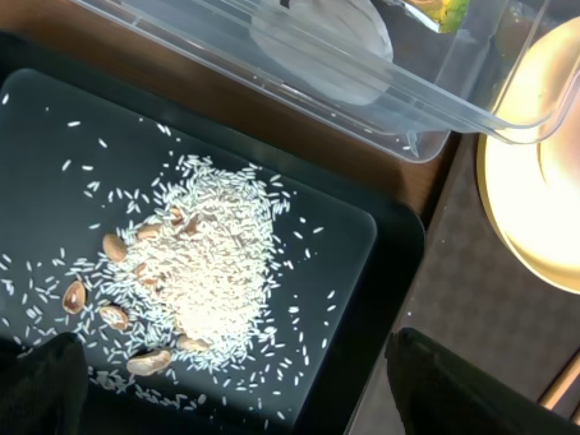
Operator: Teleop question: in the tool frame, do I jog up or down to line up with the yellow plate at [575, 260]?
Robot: down
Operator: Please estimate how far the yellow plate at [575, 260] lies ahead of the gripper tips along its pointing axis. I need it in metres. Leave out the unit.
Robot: 0.174
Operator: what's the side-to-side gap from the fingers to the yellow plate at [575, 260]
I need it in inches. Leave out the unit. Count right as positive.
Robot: 9.6
